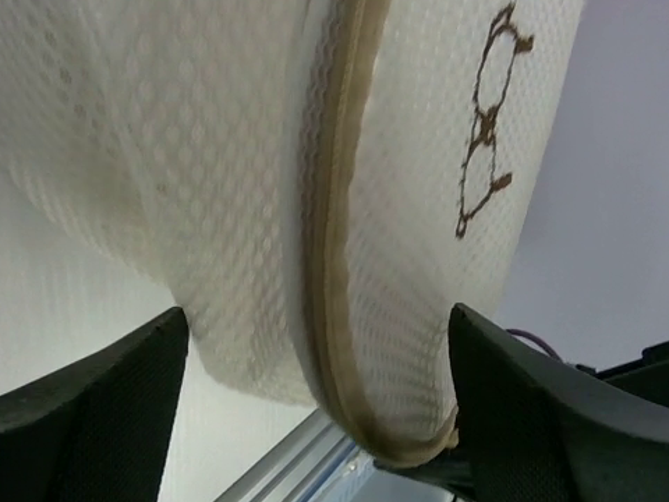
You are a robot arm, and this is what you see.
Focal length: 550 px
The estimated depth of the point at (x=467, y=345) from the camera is 129 millimeters.
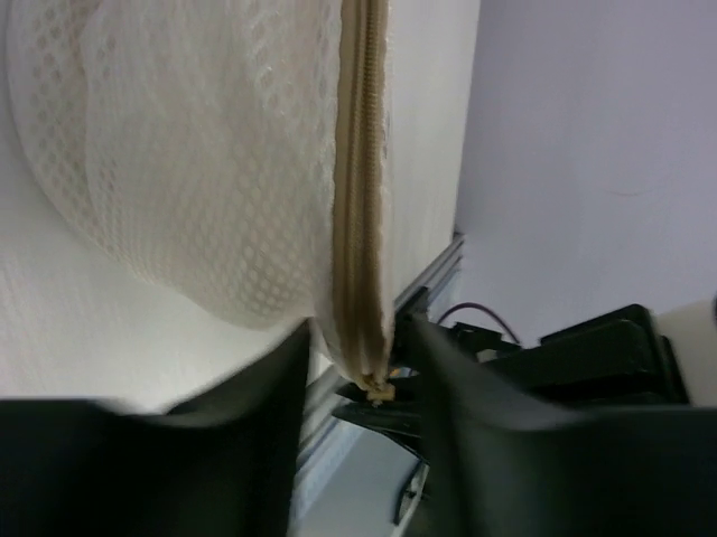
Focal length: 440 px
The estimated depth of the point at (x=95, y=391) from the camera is 195 millimeters.
